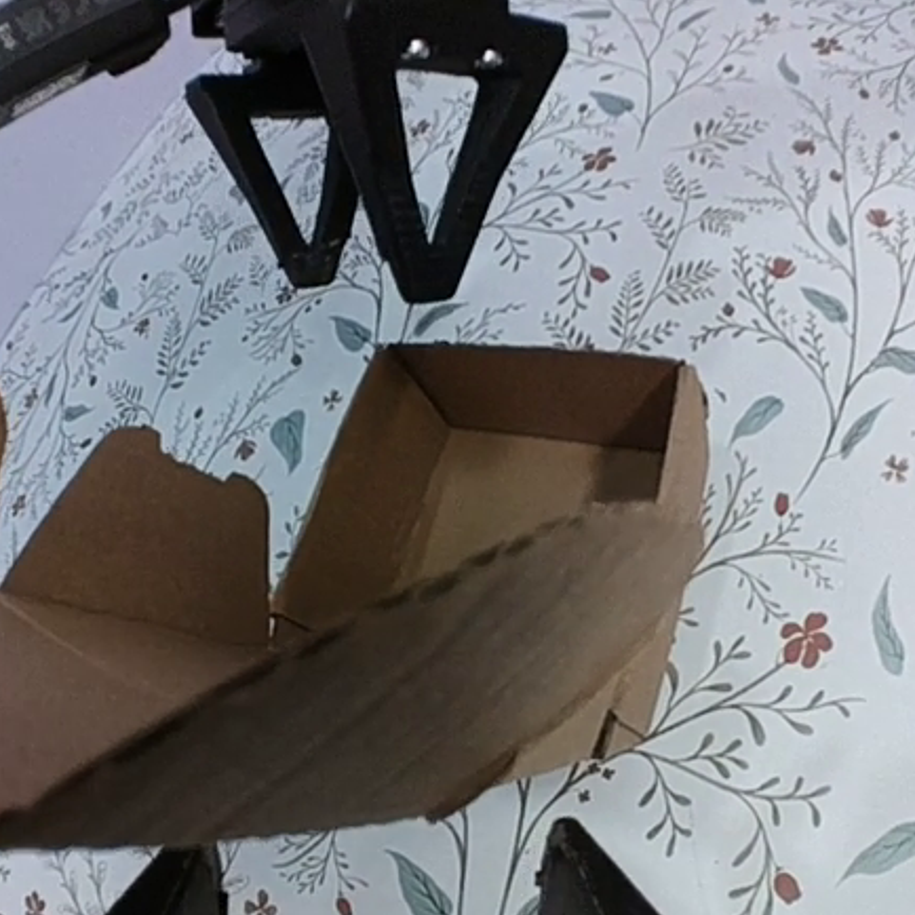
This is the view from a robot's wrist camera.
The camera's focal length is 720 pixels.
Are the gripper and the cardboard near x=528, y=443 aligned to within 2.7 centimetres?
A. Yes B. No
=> B
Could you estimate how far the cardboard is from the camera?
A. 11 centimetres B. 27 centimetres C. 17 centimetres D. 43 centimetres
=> B
